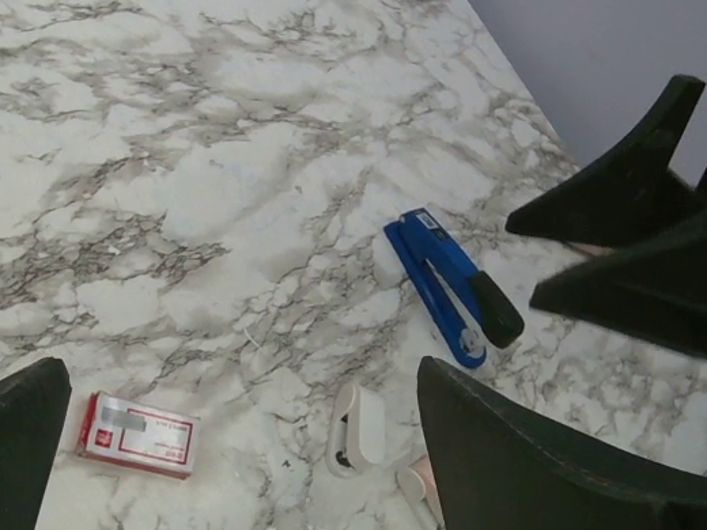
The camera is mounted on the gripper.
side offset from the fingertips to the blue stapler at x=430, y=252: 0.15 m right
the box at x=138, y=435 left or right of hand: Left
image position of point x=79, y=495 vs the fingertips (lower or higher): Lower
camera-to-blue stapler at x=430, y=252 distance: 0.53 m
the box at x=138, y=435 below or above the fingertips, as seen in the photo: Below
